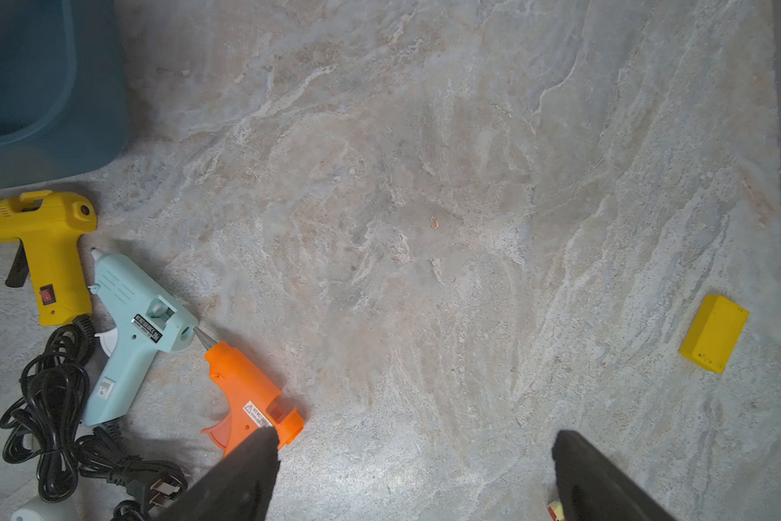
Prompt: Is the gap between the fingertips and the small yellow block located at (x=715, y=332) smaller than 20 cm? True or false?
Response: False.

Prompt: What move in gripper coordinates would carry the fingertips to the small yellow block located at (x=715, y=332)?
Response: Right 27.2 cm; down 8.0 cm; forward 16.0 cm.

